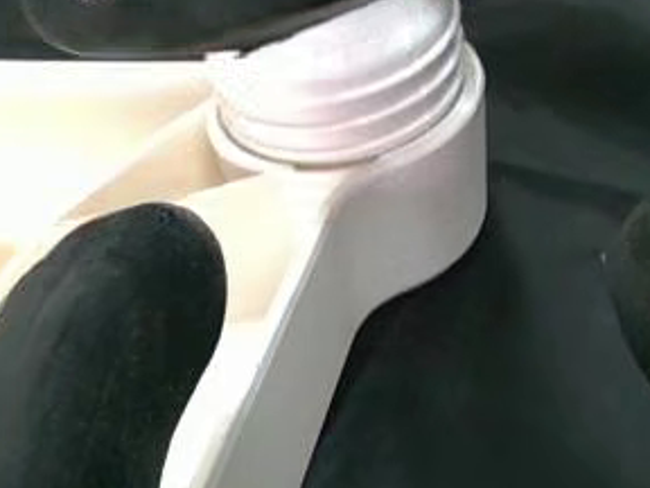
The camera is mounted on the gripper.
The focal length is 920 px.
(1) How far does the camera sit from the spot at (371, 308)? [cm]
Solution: 19.0 centimetres.
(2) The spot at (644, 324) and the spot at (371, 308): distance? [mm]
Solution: approx 100 millimetres
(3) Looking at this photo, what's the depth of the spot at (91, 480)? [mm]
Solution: The spot at (91, 480) sits about 66 millimetres away.
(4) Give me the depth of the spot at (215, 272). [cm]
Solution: About 9.5 centimetres from the camera.
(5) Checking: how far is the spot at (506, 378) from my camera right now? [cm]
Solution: It's roughly 18.6 centimetres from the lens.
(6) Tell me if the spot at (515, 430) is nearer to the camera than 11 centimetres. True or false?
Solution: False
